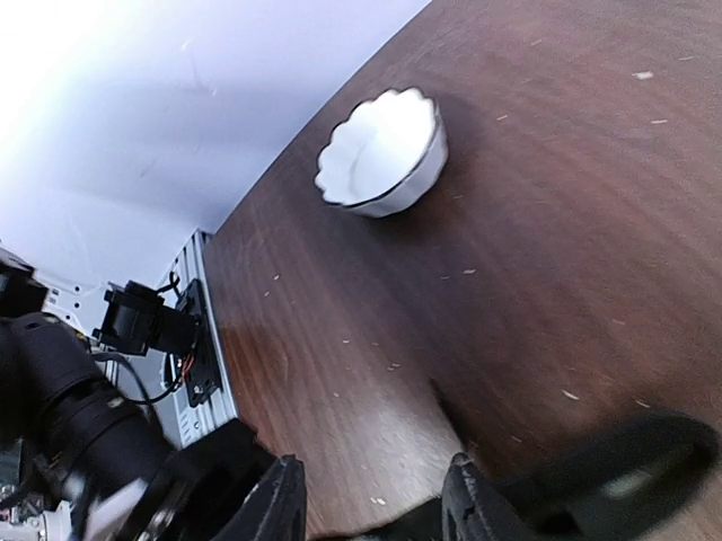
The arm's lateral step to align the jaws with the white scalloped bowl located at x=385, y=157 is 1.7 cm right.
The gripper's vertical error to the white scalloped bowl located at x=385, y=157, expressed in its own frame, is 3.8 cm up.
